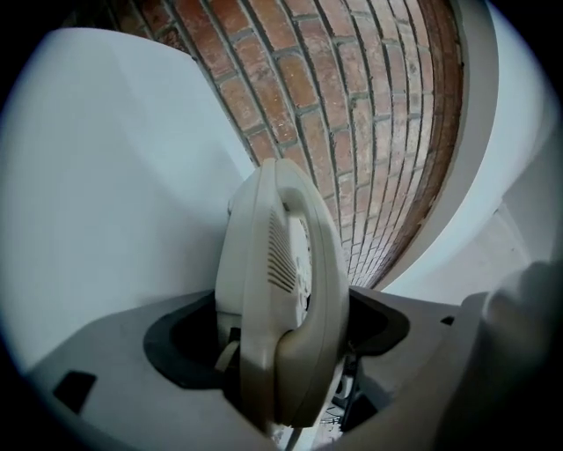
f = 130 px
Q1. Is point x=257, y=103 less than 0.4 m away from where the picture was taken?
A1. yep

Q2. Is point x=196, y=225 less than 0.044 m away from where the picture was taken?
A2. nope

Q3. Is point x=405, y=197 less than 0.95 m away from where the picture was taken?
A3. yep

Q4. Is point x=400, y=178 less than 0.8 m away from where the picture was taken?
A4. yep

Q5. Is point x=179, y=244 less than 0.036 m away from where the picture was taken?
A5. nope

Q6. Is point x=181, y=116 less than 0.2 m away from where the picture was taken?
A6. yep

